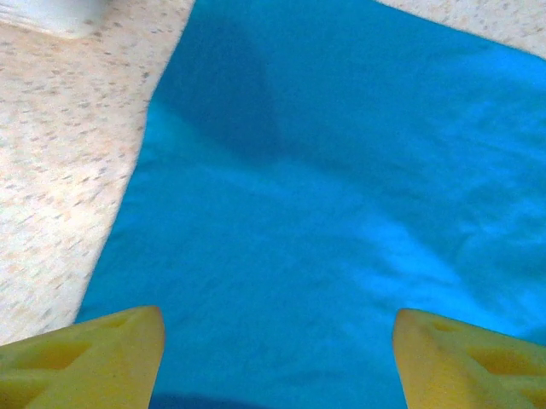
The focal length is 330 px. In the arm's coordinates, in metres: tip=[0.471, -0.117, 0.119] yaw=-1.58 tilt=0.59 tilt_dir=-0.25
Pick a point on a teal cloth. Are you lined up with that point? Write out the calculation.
Teal cloth: at (339, 172)
Spot straight below the gripper: (251, 280)
Error right in the image: about 0.053 m
Error up in the image: about 0.063 m
Image right, in the arm's axes = (cos(yaw), sin(yaw)) = (cos(-1.58), sin(-1.58)) = (-0.009, -1.000)
Image up, in the arm's axes = (-sin(yaw), cos(yaw)) = (1.000, -0.009)
Move = error right * image right + error up * image up = 0.053 * (-0.009, -1.000) + 0.063 * (1.000, -0.009) = (0.063, -0.054) m
Target = tip + move = (0.471, -0.117) + (0.063, -0.054) = (0.534, -0.171) m
Distance to move = sqrt(0.063^2 + (-0.054)^2) = 0.083 m
Lined up (within 0.02 m)? 0.083 >= 0.02, so no
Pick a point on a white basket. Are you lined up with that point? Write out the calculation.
White basket: at (65, 19)
Spot straight below the gripper: (251, 280)
Error right in the image: about -0.099 m
Error up in the image: about 0.138 m
Image right, in the arm's axes = (cos(yaw), sin(yaw)) = (cos(-1.58), sin(-1.58)) = (-0.009, -1.000)
Image up, in the arm's axes = (-sin(yaw), cos(yaw)) = (1.000, -0.009)
Move = error right * image right + error up * image up = -0.099 * (-0.009, -1.000) + 0.138 * (1.000, -0.009) = (0.139, 0.098) m
Target = tip + move = (0.471, -0.117) + (0.139, 0.098) = (0.610, -0.019) m
Distance to move = sqrt(0.139^2 + 0.098^2) = 0.170 m
Lined up (within 0.02 m)? 0.170 >= 0.02, so no
